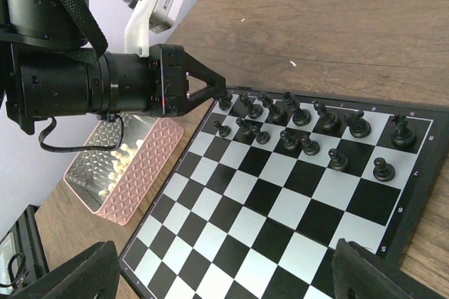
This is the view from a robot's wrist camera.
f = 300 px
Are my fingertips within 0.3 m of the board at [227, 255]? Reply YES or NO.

YES

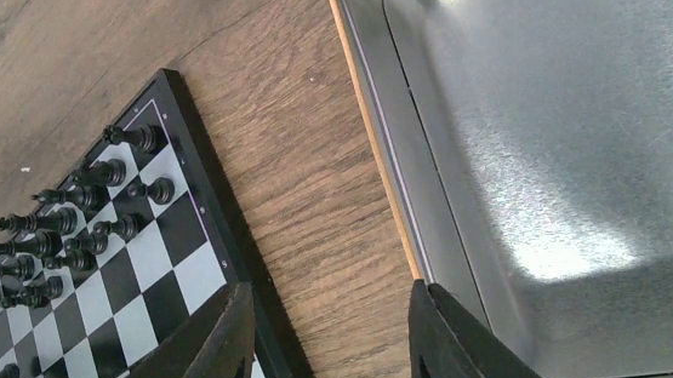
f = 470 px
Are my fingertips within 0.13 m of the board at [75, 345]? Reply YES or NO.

NO

